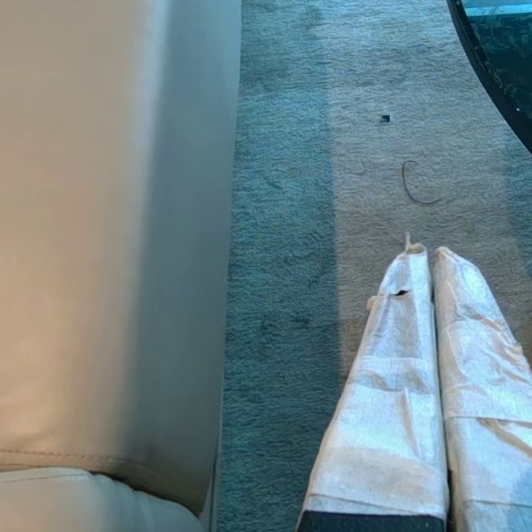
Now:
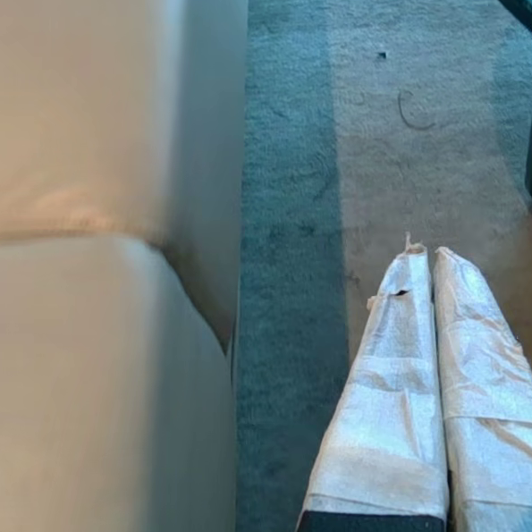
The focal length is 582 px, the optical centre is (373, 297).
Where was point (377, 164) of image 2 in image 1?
[378, 244]
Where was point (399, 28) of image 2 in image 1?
[404, 87]
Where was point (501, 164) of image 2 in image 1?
[512, 247]
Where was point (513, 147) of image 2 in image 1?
[526, 227]
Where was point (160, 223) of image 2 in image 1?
[110, 443]
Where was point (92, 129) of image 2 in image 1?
[31, 316]
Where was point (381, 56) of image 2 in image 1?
[384, 119]
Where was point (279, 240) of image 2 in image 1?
[270, 332]
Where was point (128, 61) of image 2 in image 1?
[79, 222]
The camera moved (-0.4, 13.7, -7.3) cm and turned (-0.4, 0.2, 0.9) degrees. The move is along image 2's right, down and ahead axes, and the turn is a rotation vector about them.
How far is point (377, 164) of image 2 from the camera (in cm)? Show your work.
Same point in image 1: (378, 244)
Lens distortion: small
With the camera's turn undone = (378, 244) rotated by (0.4, -0.2, -0.9) degrees = (375, 240)
Disparity in y = 240 − 164 = 76 px
Pixels from centre = 240 − 297 = -57 px
Depth = (focal length × move down − pixels from centre × move ahead) / disparity = (582 × 13.7 − (-57) × (-7.3)) / 76 = (7973.4 − 416.1) / 76 = 7557.3 / 76 = 99.4 cm
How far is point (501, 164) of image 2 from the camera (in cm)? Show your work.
Same point in image 1: (512, 247)
Lens distortion: small
With the camera's turn undone = (512, 247) rotated by (0.4, -0.2, -0.9) degrees = (509, 241)
Disparity in y = 241 − 164 = 77 px
Pixels from centre = 241 − 297 = -56 px
Depth = (focal length × move down − pixels from centre × move ahead) / disparity = (582 × 13.7 − (-56) × (-7.3)) / 77 = (7973.4 − 408.8) / 77 = 7564.6 / 77 = 98.2 cm
